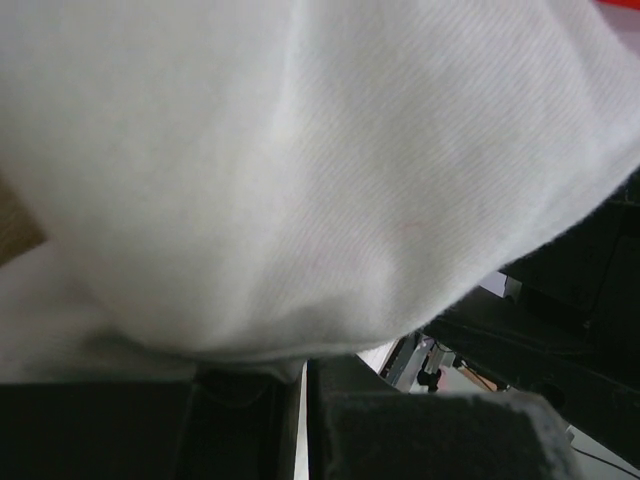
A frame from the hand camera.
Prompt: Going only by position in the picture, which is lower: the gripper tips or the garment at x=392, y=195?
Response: the gripper tips

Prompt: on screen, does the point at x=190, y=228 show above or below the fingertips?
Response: above

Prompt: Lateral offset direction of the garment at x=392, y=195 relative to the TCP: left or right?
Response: right

